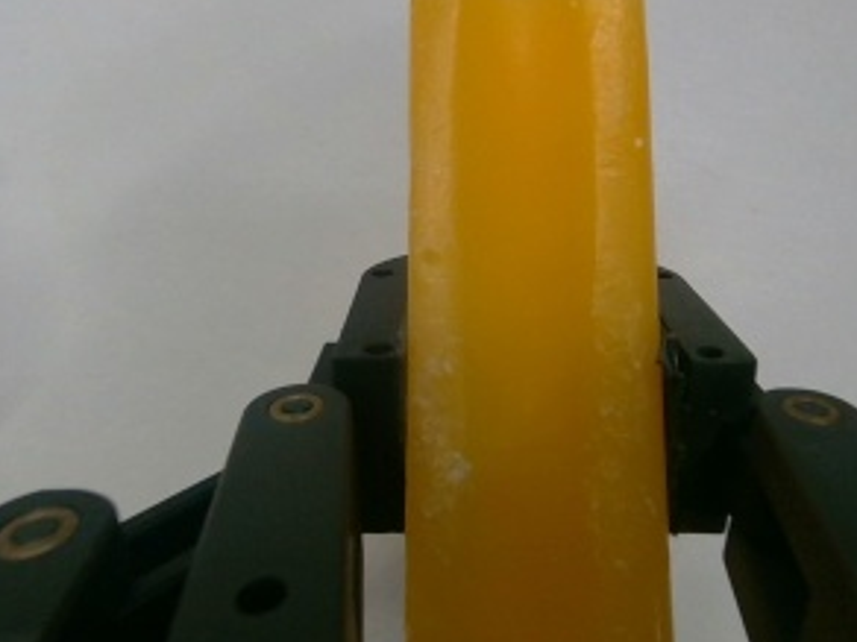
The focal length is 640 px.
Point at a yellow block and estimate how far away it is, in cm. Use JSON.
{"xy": [538, 555], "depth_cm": 7.6}
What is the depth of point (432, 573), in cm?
7.6
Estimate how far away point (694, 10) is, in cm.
20.1
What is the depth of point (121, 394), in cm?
16.3
